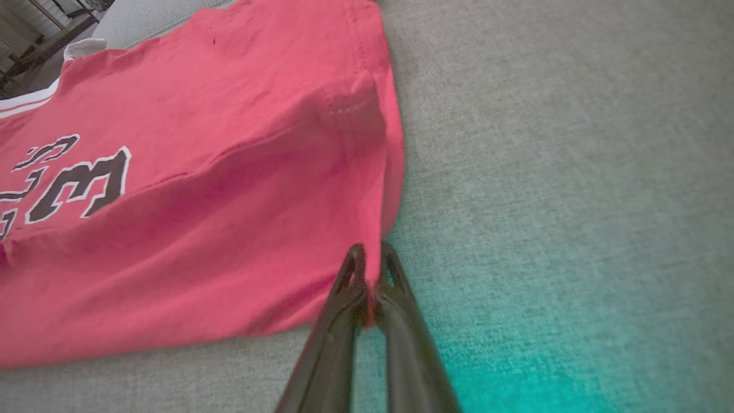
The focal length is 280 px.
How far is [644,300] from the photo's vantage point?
0.077 metres

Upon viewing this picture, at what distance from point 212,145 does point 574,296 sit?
0.512ft

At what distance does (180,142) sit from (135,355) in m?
0.100

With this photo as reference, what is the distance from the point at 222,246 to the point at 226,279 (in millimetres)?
13

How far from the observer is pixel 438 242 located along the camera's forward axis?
0.319 feet

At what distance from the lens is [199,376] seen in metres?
0.097

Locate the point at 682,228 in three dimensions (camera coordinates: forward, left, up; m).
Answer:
(0.081, -0.096, 0.001)

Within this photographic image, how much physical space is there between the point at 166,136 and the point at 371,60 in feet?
0.374

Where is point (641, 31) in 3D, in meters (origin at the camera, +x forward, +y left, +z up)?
(0.115, -0.120, 0.087)

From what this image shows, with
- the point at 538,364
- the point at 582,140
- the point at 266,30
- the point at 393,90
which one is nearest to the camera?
the point at 538,364

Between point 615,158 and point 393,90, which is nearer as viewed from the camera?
point 615,158

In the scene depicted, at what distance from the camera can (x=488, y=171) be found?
4.08 inches

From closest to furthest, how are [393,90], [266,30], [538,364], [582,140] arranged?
1. [538,364]
2. [582,140]
3. [393,90]
4. [266,30]

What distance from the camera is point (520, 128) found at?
108 millimetres

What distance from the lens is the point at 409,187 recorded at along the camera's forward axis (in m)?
0.108

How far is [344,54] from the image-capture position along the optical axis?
0.137 m

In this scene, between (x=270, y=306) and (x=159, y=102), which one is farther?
(x=159, y=102)

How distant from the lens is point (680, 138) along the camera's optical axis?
9.2 centimetres

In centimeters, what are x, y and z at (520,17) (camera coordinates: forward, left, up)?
(13.6, -7.6, 10.5)

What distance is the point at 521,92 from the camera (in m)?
0.115

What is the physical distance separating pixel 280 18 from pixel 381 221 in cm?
14.6

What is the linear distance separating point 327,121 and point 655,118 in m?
0.118

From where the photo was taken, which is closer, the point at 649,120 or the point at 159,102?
the point at 649,120
